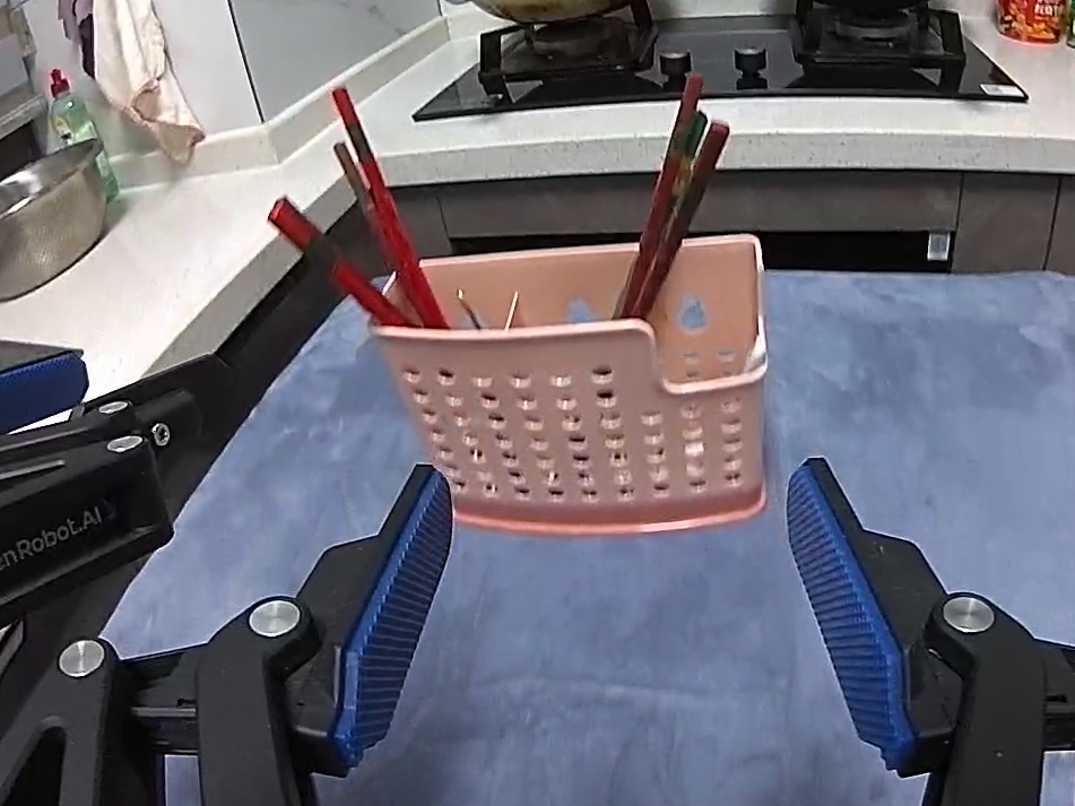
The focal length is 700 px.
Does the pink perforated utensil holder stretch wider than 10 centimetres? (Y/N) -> Y.
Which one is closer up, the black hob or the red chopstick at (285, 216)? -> The red chopstick.
